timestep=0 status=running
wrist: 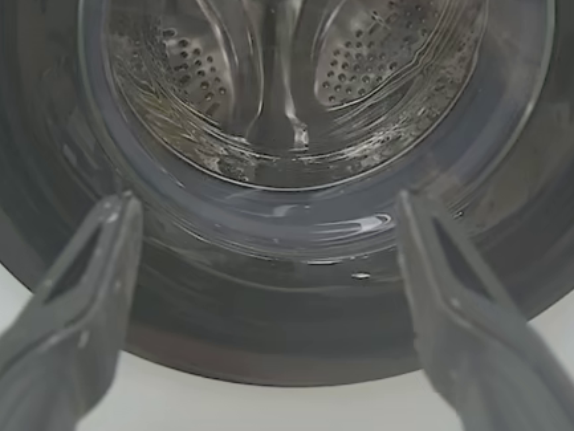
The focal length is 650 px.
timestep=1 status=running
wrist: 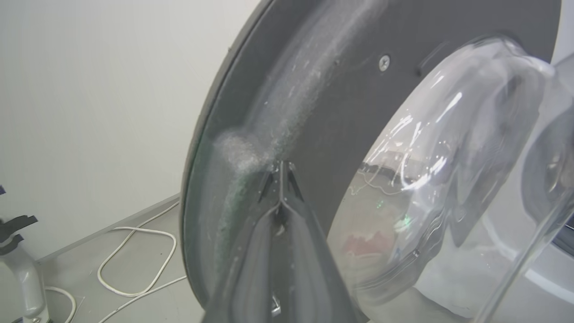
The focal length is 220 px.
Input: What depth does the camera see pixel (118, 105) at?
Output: About 53.8 cm
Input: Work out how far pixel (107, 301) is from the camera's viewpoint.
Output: About 57.0 cm
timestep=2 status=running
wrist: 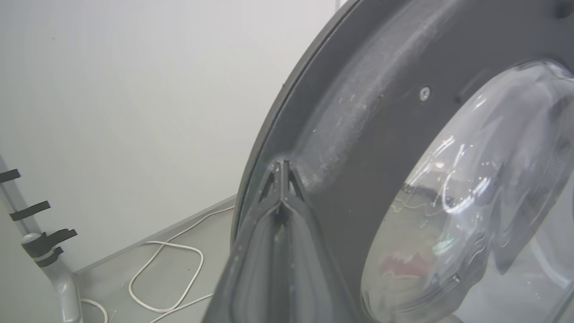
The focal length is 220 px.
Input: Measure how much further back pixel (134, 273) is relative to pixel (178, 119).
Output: About 9.4 cm
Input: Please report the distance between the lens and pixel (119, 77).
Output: About 51.1 cm
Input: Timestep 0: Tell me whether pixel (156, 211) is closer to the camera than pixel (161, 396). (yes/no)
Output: Yes
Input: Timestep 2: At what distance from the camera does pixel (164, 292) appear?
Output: About 64.9 cm
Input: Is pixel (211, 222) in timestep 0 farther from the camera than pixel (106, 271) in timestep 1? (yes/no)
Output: No
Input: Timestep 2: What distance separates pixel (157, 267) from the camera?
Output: About 72.4 cm
